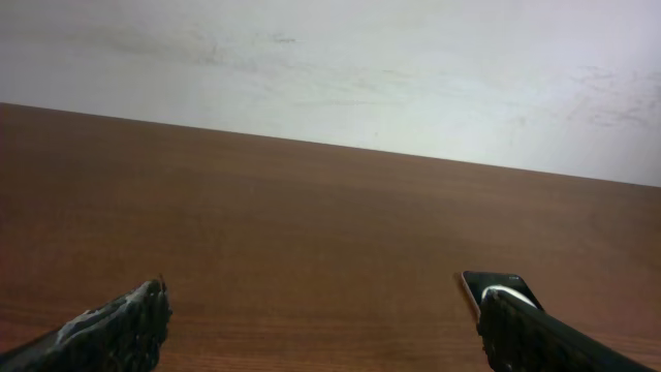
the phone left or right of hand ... right
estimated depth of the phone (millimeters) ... 365
